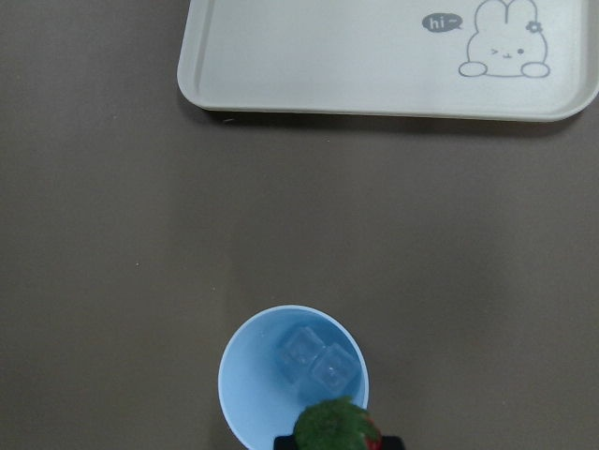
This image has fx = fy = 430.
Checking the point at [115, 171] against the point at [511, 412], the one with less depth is the point at [511, 412].
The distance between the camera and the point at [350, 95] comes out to 0.33 meters.
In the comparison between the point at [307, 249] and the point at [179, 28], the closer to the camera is the point at [307, 249].
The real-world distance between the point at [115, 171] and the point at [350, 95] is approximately 0.20 meters.
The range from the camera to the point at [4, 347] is 0.35 meters.
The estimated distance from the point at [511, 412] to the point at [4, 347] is 0.38 meters.
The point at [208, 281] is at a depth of 0.32 meters.
